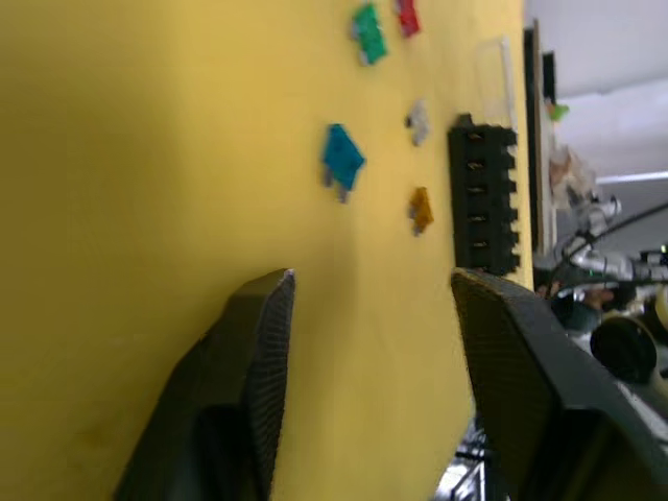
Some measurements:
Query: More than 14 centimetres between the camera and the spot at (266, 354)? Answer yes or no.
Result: no
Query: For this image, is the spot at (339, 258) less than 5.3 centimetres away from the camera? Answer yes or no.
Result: no
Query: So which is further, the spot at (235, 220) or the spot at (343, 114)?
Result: the spot at (343, 114)
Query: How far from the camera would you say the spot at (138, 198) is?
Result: 7.3 centimetres
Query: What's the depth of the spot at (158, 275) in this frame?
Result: 7.5 centimetres
